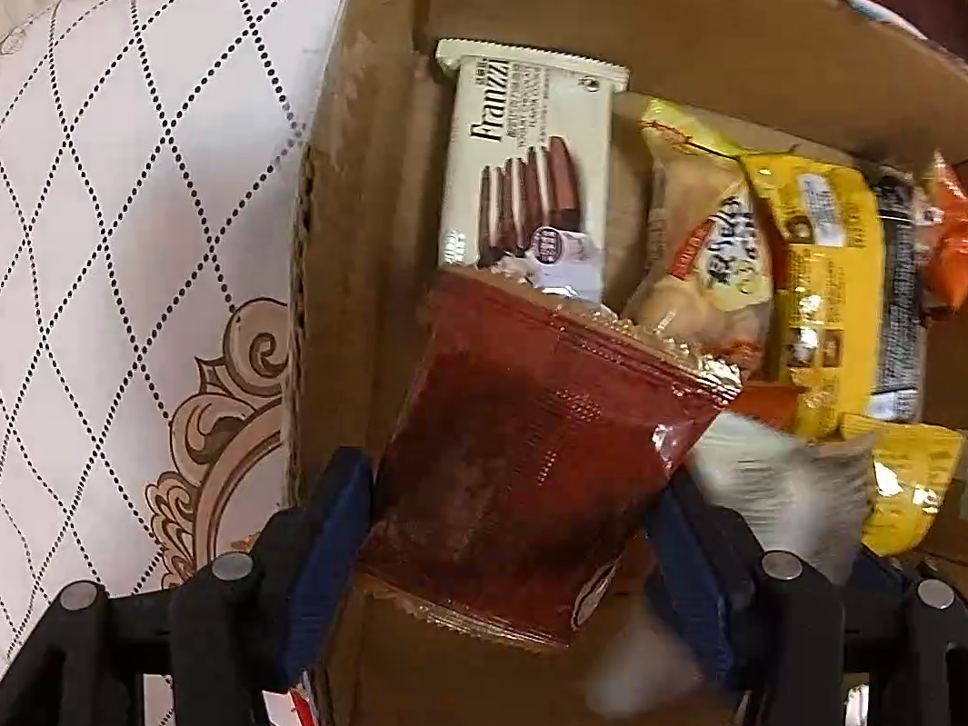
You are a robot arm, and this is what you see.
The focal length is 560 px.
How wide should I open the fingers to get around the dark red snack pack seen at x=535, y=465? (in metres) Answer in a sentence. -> The dark red snack pack seen at x=535, y=465 has a width of 0.054 metres.
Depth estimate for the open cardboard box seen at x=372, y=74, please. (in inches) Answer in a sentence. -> The camera is separated from the open cardboard box seen at x=372, y=74 by 6.5 inches.
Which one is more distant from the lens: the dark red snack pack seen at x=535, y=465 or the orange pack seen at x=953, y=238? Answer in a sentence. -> Comparing the dark red snack pack seen at x=535, y=465 with the orange pack seen at x=953, y=238, the object at greater depth is the orange pack.
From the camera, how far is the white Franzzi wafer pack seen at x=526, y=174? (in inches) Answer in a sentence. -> In this image, the depth of the white Franzzi wafer pack seen at x=526, y=174 is roughly 8.5 inches.
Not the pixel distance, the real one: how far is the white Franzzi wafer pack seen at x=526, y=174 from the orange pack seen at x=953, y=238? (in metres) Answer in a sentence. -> A straight line from the white Franzzi wafer pack seen at x=526, y=174 to the orange pack seen at x=953, y=238 would be 0.232 metres long.
